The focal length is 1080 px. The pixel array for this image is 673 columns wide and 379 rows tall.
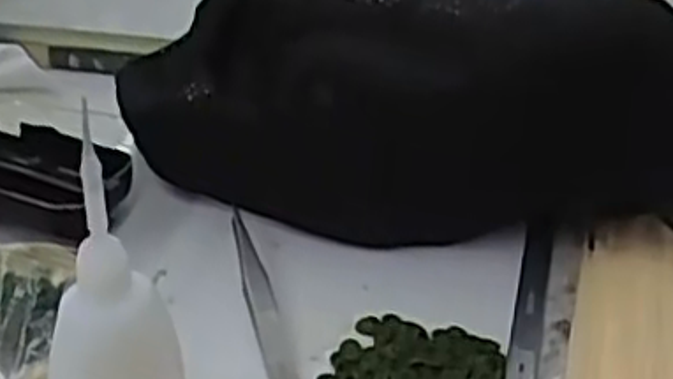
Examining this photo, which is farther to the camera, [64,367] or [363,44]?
[363,44]

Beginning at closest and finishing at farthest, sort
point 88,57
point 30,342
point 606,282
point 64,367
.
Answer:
point 64,367 < point 30,342 < point 606,282 < point 88,57

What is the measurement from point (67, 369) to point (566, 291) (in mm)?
202

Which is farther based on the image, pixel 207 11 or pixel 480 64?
pixel 207 11

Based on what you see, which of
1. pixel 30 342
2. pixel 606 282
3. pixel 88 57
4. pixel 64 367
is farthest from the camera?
pixel 88 57

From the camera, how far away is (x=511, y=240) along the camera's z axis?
449 mm

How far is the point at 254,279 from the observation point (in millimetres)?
426

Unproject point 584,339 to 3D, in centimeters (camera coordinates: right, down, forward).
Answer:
(8.9, 5.4, 39.8)

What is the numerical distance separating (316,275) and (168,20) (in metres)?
0.589

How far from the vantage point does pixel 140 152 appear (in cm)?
49.3

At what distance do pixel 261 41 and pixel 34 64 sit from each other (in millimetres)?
173

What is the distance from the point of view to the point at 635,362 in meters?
0.394

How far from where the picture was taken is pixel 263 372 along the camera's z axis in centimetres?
39.6

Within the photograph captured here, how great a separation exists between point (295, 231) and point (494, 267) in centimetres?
8.5

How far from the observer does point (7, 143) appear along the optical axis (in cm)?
49.7

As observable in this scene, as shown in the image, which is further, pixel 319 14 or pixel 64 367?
pixel 319 14

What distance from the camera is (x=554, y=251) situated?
44.8 centimetres

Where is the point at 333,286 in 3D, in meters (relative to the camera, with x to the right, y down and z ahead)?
(-0.001, 0.039, 0.437)

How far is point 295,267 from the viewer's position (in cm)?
44.4

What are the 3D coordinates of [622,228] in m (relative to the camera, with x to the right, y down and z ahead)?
(0.120, 0.016, 0.462)

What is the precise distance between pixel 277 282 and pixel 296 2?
13.0 centimetres

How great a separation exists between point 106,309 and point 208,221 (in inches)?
5.90

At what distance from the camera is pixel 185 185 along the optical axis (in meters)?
0.484
